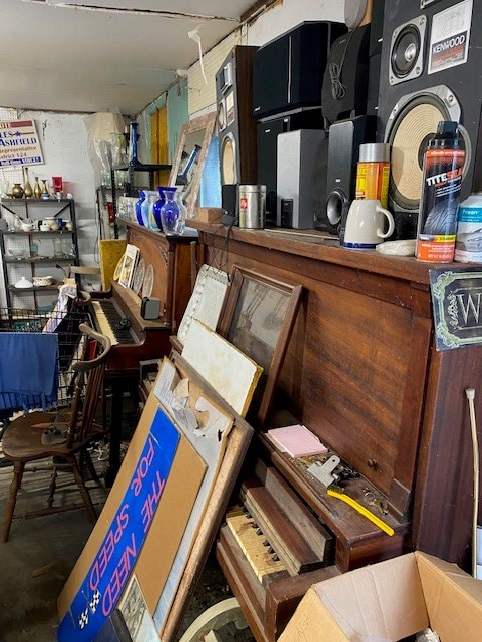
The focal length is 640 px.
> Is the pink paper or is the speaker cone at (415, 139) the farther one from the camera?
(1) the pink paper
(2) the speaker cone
1
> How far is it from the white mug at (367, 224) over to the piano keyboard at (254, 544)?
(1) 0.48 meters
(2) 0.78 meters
2
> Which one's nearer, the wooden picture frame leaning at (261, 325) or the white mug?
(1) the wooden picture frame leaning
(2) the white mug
2
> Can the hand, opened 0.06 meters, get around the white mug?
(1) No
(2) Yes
1
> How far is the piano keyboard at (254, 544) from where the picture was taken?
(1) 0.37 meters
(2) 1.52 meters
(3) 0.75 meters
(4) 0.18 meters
2
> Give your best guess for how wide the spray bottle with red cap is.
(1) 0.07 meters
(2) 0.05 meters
1
